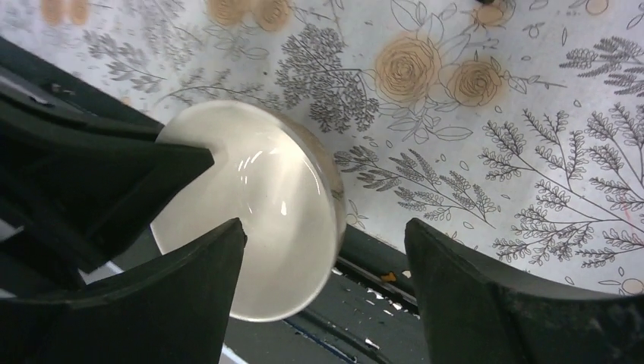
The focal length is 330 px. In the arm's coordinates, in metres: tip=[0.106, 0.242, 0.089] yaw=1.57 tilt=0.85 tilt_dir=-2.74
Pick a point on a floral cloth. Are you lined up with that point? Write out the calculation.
Floral cloth: pixel (468, 100)
Going straight down, the gripper lands at: (373, 200)
Error right in the picture ≈ 0.057 m
Error up in the picture ≈ 0.063 m
Picture right, in the arm's axes = (cos(yaw), sin(yaw)) = (cos(1.57), sin(1.57)) = (0.001, 1.000)
Picture up, in the arm's axes = (-sin(yaw), cos(yaw)) = (-1.000, 0.001)
Move = error right × picture right + error up × picture up = 0.057 × (0.001, 1.000) + 0.063 × (-1.000, 0.001) = (-0.063, 0.057) m
Goal = tip + move = (0.106, 0.242) + (-0.063, 0.057) = (0.043, 0.299) m
Length of the move = √((-0.063)² + 0.057²) = 0.085 m
Lined up (within 0.02 m)? 0.085 ≥ 0.02, so no
